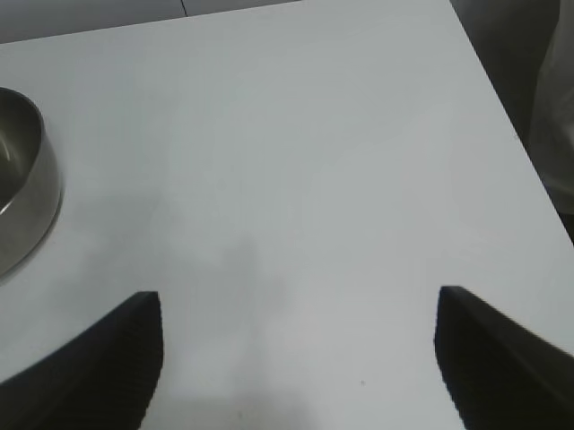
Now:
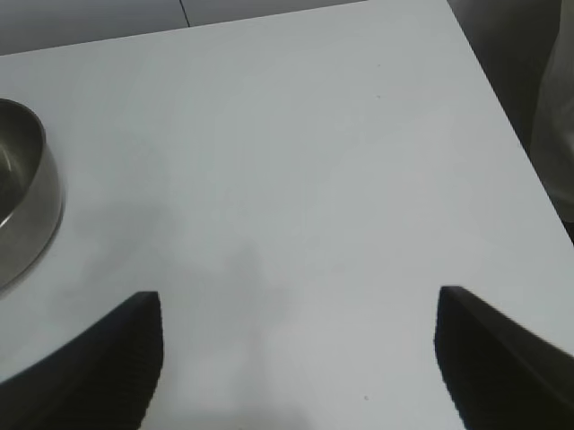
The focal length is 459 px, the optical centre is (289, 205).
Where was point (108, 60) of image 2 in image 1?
[106, 50]
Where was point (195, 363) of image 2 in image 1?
[194, 353]
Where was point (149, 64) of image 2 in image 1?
[148, 54]
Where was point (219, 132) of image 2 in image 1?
[218, 123]
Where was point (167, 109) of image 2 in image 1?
[166, 100]
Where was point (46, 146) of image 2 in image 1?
[44, 135]
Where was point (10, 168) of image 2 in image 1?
[8, 158]
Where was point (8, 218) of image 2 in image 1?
[7, 206]
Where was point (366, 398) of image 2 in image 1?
[363, 389]
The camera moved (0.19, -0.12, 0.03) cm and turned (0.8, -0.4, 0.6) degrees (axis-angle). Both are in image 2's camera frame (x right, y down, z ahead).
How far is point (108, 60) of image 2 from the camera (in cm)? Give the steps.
In image 1: (106, 50)
Lens distortion: small
Without the rotation = (106, 50) rotated by (-0.8, 0.4, -0.6) degrees = (109, 59)
Shift in x = 109 - 108 = 1 px, too small to triangulate
Depth by eye ≈ 55.9 cm
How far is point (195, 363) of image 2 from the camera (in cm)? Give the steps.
In image 1: (194, 353)
Lens distortion: small
Without the rotation = (194, 353) rotated by (-0.8, 0.4, -0.6) degrees = (198, 361)
Shift in x = 198 - 195 = 3 px, too small to triangulate
Depth by eye ≈ 31.3 cm
